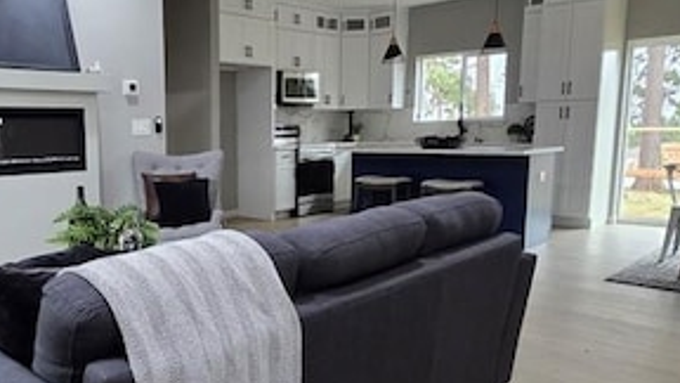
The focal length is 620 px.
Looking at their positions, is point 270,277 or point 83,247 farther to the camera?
point 83,247

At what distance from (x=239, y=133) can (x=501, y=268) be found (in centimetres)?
558

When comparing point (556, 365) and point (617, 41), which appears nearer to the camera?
point (556, 365)

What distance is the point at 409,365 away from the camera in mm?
1975

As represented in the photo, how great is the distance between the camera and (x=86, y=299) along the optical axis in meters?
1.16

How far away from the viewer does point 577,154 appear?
7.43m

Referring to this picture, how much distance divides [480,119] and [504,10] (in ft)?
4.20

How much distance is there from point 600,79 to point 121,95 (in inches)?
198

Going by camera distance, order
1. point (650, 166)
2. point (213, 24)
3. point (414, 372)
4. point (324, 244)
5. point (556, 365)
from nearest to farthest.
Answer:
point (324, 244), point (414, 372), point (556, 365), point (213, 24), point (650, 166)

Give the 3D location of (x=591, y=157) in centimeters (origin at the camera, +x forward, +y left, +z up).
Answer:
(735, -245, 33)

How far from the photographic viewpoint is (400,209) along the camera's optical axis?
83.4 inches

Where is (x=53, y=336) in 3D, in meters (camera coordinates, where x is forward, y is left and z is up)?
(1.13, 0.57, -0.29)

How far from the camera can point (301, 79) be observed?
7881 mm

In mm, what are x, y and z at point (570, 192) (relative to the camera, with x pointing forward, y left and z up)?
(7508, -2312, -32)

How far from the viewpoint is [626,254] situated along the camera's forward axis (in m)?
6.06

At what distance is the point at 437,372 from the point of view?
2.16 metres

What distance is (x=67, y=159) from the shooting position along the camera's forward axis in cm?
389

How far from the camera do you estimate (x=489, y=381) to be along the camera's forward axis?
258 cm

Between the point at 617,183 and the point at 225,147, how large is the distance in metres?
4.39

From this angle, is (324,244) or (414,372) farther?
(414,372)

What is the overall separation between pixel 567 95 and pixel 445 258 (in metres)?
5.72

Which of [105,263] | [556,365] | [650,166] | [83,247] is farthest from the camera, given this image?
[650,166]

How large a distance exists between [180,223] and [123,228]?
5.52 ft
